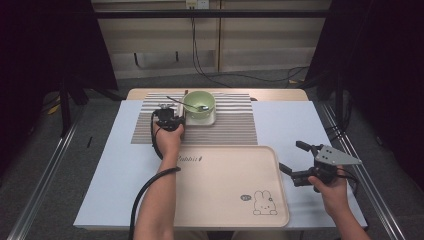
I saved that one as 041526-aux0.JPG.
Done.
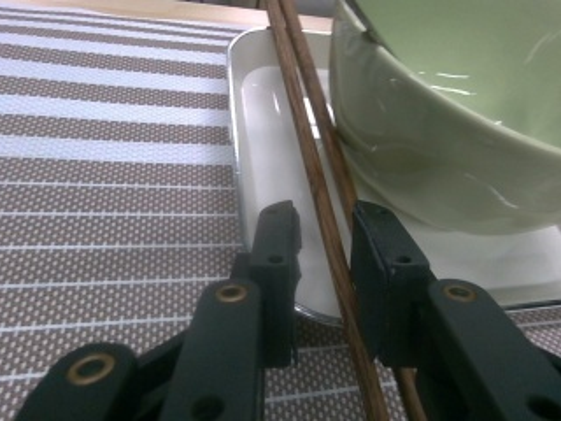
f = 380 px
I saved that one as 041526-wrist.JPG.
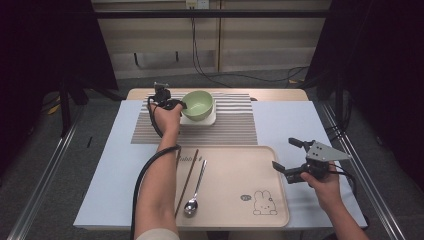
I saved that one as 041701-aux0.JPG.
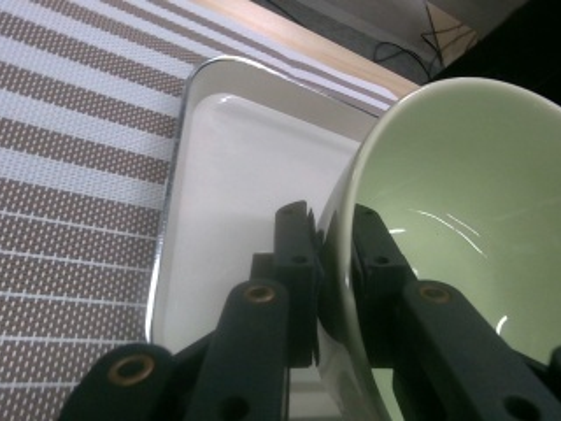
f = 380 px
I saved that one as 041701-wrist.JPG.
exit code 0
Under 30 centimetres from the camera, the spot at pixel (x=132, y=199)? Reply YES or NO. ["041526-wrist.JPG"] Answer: YES
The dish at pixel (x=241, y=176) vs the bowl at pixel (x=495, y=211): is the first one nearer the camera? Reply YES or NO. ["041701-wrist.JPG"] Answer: NO
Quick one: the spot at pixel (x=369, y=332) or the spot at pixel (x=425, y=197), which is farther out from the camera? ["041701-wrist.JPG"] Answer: the spot at pixel (x=425, y=197)
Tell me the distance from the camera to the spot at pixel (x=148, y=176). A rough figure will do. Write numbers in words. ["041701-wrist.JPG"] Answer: fifteen centimetres
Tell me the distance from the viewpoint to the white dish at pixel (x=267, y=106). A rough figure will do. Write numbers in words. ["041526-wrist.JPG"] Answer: eighteen centimetres
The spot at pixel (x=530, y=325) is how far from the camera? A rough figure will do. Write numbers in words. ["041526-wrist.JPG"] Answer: fourteen centimetres
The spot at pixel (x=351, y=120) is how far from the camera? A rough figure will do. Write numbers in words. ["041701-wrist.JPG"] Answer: twenty-two centimetres
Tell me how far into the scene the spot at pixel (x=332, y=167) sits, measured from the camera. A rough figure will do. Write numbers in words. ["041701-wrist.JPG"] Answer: twenty-one centimetres
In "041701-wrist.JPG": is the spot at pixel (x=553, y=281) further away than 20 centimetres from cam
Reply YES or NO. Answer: NO
